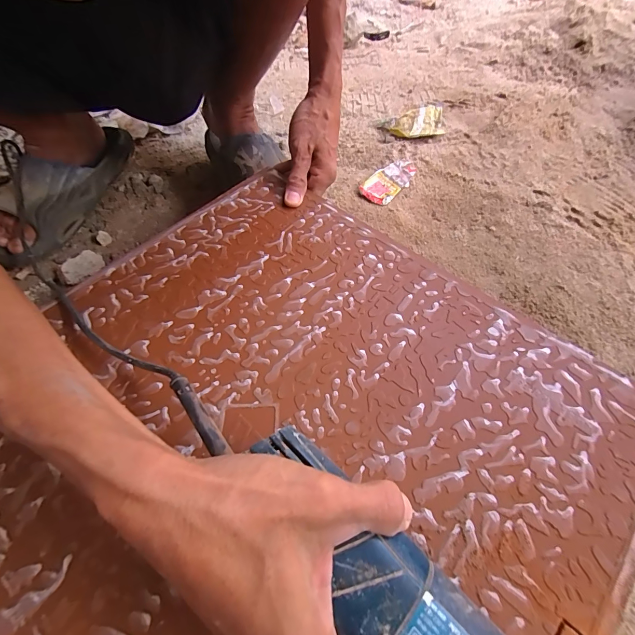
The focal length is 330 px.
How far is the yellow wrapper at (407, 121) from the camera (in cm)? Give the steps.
Opposite edges: (376, 127), (443, 119)
Physical size ≈ 12.5 cm
Size in pixels = √((443 − 376)² + (127 − 119)²) = 67 px
Depth = focal length × physical size / size in pixels = 330 × 12.5 / 67 = 61.6 cm
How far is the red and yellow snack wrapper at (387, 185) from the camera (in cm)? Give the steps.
Opposite edges: (366, 200), (412, 161)
Physical size ≈ 9.6 cm
Size in pixels = √((412 − 366)² + (200 − 161)²) = 60 px
Depth = focal length × physical size / size in pixels = 330 × 9.6 / 60 = 52.8 cm
